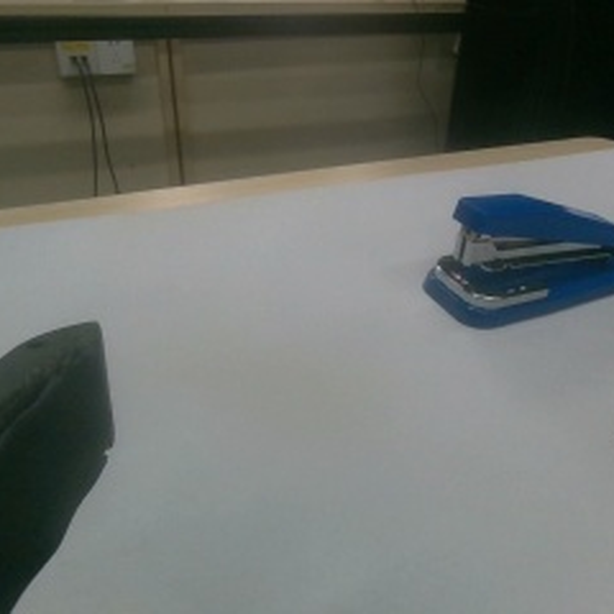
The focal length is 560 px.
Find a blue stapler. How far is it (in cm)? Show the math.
Location: (541, 259)
Opposite edges: (534, 198), (534, 315)
Size in the image = 315 − 198 = 117 px
Actual size ≈ 6.4 cm
Depth = focal length × actual size ÷ size in the image = 560 × 6.4 ÷ 117 = 30.6 cm
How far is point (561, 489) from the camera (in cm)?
20.7
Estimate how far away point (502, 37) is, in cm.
133.0
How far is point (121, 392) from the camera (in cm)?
24.6
